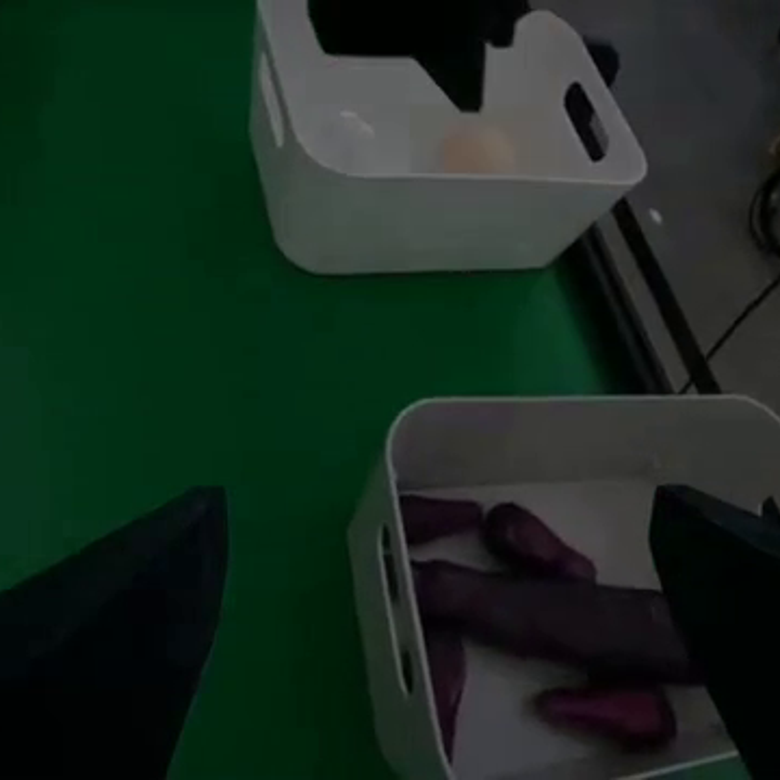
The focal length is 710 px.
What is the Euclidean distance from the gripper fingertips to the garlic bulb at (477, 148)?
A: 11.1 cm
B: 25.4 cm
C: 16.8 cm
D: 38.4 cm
D
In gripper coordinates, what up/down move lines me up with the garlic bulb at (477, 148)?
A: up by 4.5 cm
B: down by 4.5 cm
A
